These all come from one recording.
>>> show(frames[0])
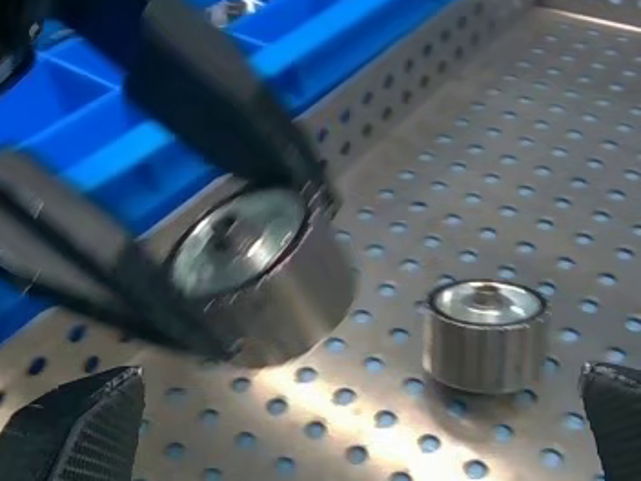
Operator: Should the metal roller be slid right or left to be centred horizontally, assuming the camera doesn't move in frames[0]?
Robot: Left.
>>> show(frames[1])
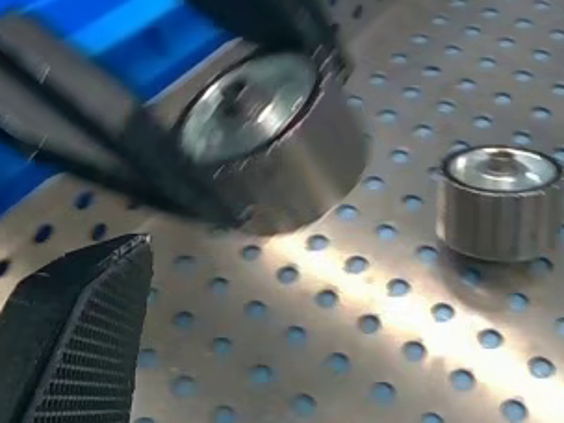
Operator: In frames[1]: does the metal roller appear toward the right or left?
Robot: Right.
